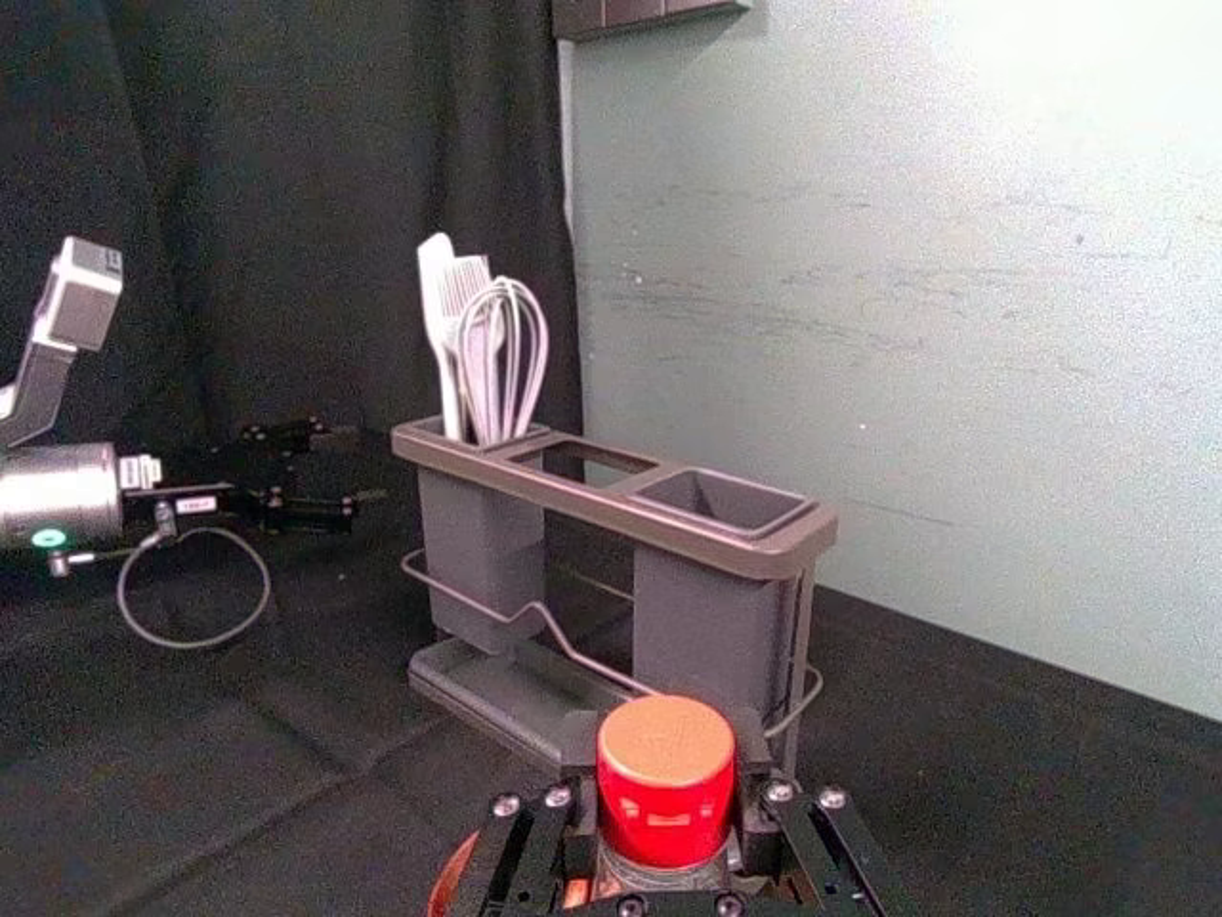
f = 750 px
What's the red cap's width, in mm? Roughly is fine.

26 millimetres

Identify whichever of the dark curtain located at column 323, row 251 and the red cap lies farther from the camera.

the dark curtain

